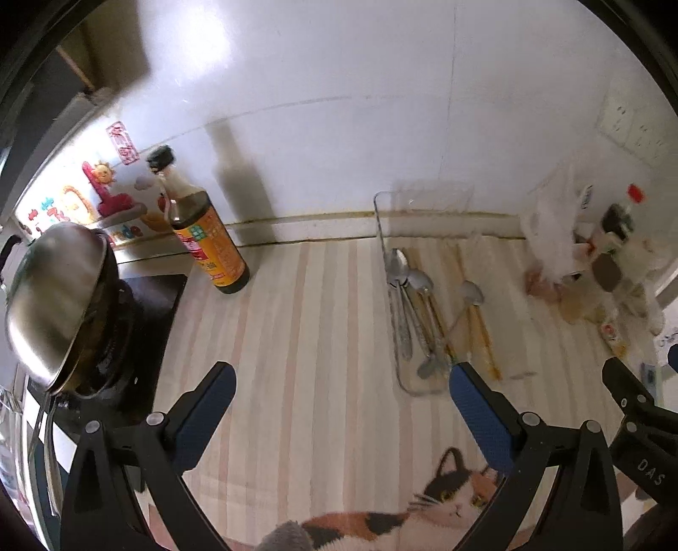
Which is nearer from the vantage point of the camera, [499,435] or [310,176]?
[499,435]

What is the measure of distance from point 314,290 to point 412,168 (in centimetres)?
23.0

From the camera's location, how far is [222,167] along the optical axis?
1.062 feet

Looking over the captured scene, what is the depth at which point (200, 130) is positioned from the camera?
0.869ft

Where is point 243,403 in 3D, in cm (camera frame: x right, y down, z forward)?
(-12.9, 15.3, 30.0)

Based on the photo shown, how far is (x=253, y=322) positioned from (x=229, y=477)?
0.227 meters

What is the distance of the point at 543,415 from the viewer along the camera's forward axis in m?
0.243

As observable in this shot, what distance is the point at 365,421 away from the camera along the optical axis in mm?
280

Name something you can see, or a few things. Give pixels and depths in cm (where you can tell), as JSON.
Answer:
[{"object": "soy sauce bottle", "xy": [207, 237], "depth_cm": 29.8}, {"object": "steel wok", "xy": [55, 297]}, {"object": "spoons", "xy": [398, 262], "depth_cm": 39.6}]

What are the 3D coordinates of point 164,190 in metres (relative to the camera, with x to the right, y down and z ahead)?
(-0.214, -0.117, 0.243)

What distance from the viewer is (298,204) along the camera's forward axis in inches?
15.48

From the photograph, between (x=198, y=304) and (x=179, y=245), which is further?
(x=179, y=245)

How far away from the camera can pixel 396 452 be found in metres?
0.255

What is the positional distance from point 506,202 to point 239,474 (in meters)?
0.566

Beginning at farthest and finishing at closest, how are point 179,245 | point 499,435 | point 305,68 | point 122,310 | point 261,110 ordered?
point 179,245 → point 122,310 → point 261,110 → point 305,68 → point 499,435

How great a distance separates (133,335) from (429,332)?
1.548 ft

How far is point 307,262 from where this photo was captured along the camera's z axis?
41.7cm

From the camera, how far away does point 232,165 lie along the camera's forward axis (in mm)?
322
